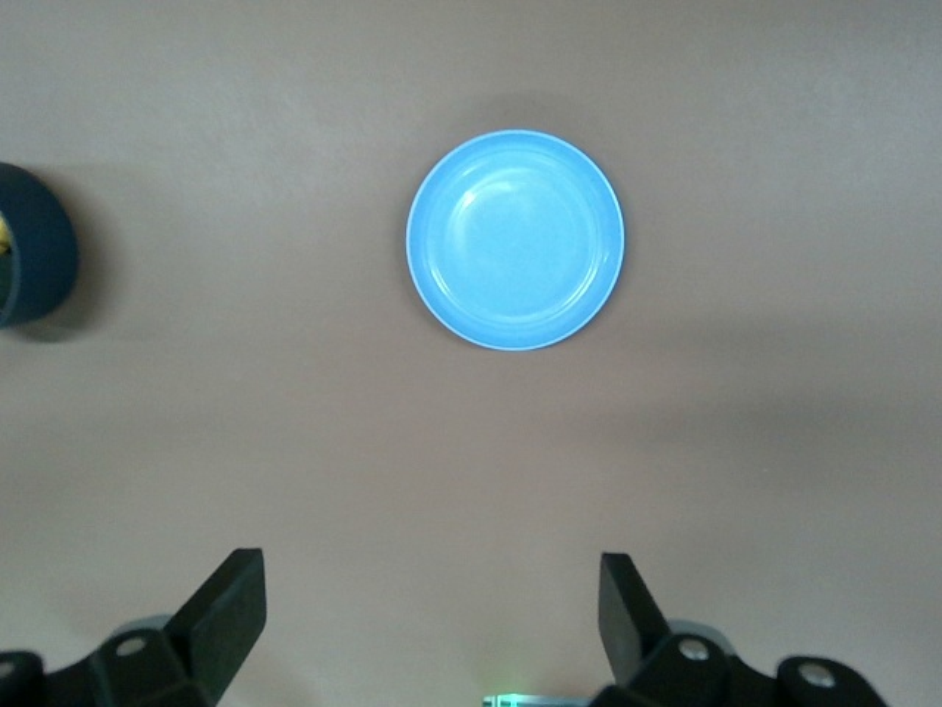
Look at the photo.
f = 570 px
* **the plate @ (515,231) lateral displacement from the gripper axis:** 53 millimeters to the right
* **the plate up/down offset (gripper frame):** 131 millimeters up
* **the plate distance from lens:** 532 millimeters
